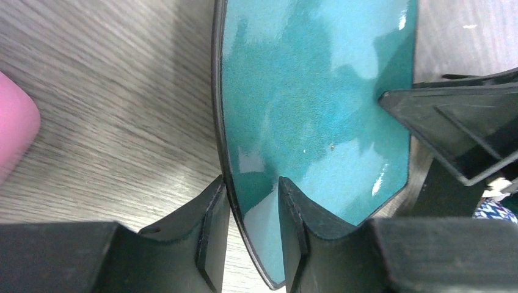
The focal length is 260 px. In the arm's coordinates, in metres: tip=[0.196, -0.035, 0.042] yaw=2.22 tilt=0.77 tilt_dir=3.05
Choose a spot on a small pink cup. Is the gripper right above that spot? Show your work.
Small pink cup: pixel (18, 110)
Going straight down, the gripper lands at: (253, 179)
Offset right in the picture ~ -0.094 m
Offset up in the picture ~ 0.047 m
Picture right, in the arm's axes = (cos(yaw), sin(yaw)) = (cos(2.22), sin(2.22)) = (-0.605, 0.797)
Picture up, in the arm's axes = (-sin(yaw), cos(yaw)) = (-0.797, -0.605)
Move = offset right * picture right + offset up * picture up = -0.094 * (-0.605, 0.797) + 0.047 * (-0.797, -0.605) = (0.019, -0.103) m
Goal = tip + move = (0.196, -0.035) + (0.019, -0.103) = (0.215, -0.138) m
Length of the move = sqrt(0.019**2 + (-0.103)**2) = 0.105 m
Lined up (within 0.02 m)? 0.105 >= 0.02, so no
